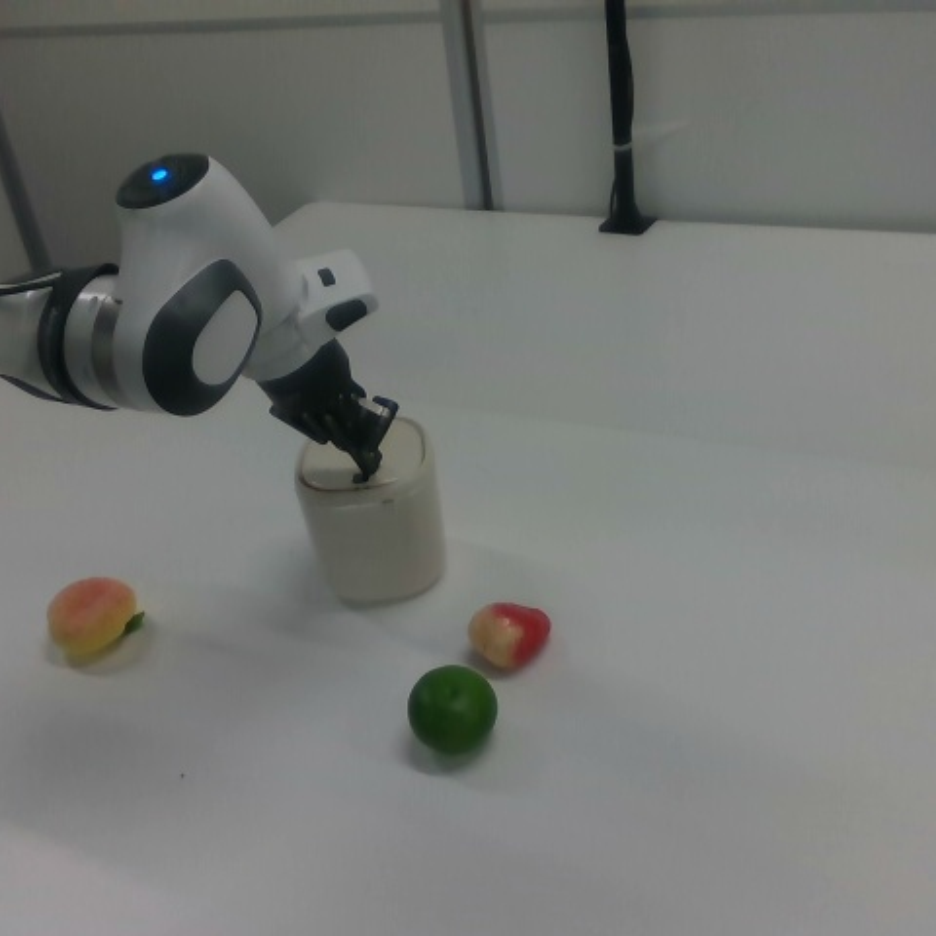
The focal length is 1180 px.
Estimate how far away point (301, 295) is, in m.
0.899
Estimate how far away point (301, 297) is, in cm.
89.9
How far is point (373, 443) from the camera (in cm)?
102.0
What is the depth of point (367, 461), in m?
1.068
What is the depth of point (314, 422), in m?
1.014
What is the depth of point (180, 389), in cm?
80.0
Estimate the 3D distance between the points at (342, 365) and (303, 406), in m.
0.046
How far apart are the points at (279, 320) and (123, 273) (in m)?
0.128
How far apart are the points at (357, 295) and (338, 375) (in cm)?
8.1
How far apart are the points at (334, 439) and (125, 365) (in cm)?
28.2
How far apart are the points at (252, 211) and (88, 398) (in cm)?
17.7
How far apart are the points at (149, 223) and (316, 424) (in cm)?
27.1
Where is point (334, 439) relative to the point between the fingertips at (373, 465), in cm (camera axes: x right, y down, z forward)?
-3.1, -2.2, -4.3
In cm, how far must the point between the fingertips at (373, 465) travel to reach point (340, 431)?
8.2
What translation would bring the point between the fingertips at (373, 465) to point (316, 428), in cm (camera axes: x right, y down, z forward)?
-4.5, -3.2, -6.2
